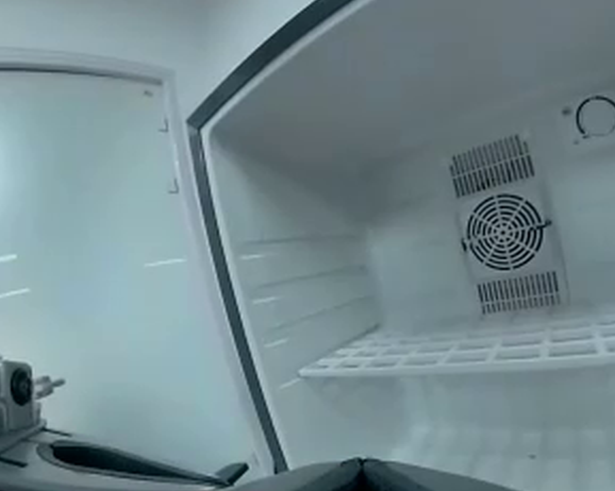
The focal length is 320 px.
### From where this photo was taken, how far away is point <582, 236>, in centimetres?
~24.9 centimetres

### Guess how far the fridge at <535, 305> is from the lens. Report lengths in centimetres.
~28.4 centimetres

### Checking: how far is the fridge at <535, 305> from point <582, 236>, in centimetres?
~8.7 centimetres

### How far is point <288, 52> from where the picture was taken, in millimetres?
~218 millimetres

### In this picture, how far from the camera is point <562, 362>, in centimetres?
~13.8 centimetres

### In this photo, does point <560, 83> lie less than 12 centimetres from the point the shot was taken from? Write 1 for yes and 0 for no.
0

